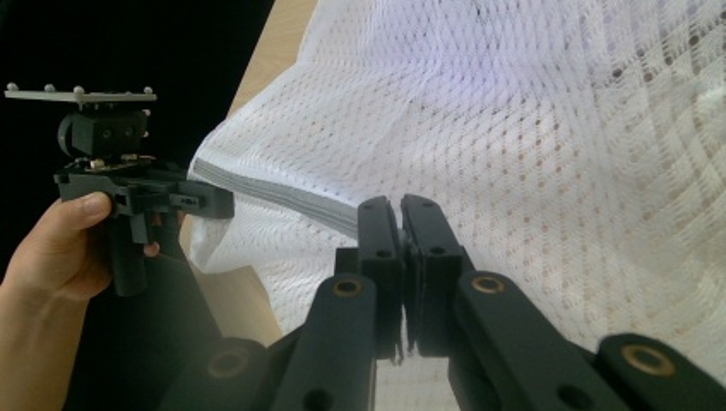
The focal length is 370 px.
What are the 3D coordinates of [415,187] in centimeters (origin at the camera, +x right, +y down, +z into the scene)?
(2.5, -0.8, 17.5)

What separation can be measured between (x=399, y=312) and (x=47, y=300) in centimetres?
28.6

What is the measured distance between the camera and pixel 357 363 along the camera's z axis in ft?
0.16

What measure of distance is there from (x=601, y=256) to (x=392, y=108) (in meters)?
0.12

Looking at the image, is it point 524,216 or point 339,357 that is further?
point 524,216

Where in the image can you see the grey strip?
(283,196)

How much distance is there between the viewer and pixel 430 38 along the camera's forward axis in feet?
0.64

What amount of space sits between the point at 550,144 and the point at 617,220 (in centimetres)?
3.6

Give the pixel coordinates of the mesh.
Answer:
(555, 129)

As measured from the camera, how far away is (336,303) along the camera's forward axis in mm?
64

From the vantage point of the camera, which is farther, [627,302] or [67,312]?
[67,312]

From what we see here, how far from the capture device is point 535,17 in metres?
0.15

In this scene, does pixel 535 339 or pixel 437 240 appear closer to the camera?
pixel 535 339

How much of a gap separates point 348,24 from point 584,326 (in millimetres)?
209

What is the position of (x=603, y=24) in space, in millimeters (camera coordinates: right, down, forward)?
(83, -62, 127)

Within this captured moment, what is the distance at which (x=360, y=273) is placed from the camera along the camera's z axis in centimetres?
7.6

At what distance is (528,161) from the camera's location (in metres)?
0.15

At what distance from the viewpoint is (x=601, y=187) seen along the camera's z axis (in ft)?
0.43

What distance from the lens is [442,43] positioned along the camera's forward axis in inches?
7.47
